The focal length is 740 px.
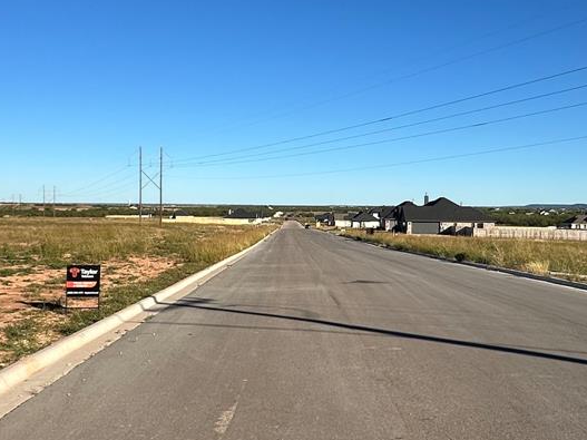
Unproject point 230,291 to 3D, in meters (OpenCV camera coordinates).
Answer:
(-1.64, 1.86, 19.30)

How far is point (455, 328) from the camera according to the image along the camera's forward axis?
12.5 m

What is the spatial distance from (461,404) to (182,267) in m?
21.0

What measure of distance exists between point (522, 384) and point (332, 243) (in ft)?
187

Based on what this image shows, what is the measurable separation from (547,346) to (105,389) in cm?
628

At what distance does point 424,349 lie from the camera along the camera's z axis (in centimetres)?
1039

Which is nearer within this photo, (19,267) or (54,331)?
(54,331)

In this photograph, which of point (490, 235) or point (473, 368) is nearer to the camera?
point (473, 368)

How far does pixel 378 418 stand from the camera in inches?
263

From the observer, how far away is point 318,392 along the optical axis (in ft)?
25.3

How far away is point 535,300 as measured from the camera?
18.0m

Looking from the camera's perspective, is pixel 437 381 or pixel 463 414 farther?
pixel 437 381

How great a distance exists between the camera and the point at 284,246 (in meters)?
54.3

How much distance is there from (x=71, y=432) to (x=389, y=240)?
6267 cm

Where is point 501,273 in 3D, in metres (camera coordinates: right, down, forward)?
(8.39, 2.16, 29.52)

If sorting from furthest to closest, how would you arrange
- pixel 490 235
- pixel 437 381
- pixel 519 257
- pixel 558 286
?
pixel 490 235 > pixel 519 257 > pixel 558 286 > pixel 437 381

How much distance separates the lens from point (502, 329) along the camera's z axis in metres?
12.4

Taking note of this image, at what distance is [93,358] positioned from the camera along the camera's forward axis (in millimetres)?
9632

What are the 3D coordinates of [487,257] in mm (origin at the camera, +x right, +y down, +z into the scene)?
(9737, 1912, 36832)

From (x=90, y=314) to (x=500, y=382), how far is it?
749 cm

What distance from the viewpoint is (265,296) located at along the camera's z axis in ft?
58.4

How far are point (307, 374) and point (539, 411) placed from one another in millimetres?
2743

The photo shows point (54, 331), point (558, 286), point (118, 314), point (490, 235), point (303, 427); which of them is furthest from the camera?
point (490, 235)
